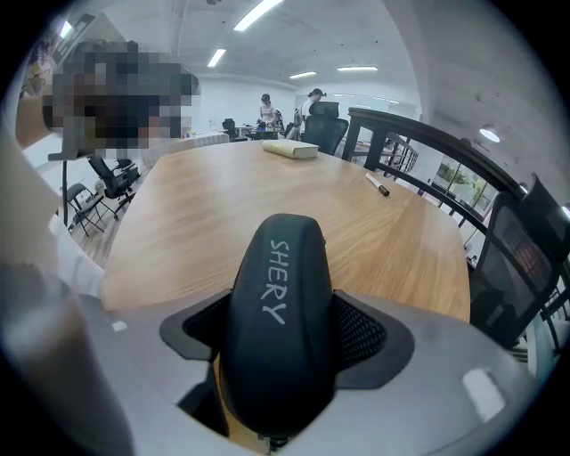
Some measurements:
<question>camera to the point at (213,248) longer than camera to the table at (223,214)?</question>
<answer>No.</answer>
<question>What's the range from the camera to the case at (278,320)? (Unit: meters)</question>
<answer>0.065 m.</answer>
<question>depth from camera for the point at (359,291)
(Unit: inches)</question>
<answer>4.8 in.</answer>
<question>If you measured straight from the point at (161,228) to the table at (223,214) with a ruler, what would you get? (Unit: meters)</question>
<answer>0.102 m.</answer>
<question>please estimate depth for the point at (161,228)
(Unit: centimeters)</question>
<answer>16.3 cm.</answer>
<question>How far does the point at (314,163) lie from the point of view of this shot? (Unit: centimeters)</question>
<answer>46.2 cm.</answer>
